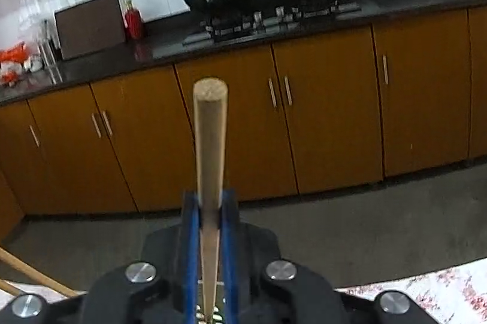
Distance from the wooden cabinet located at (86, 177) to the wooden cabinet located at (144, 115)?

0.470 m.

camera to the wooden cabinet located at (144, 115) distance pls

1.480 m.

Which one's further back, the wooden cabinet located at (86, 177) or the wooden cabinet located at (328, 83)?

The wooden cabinet located at (86, 177).

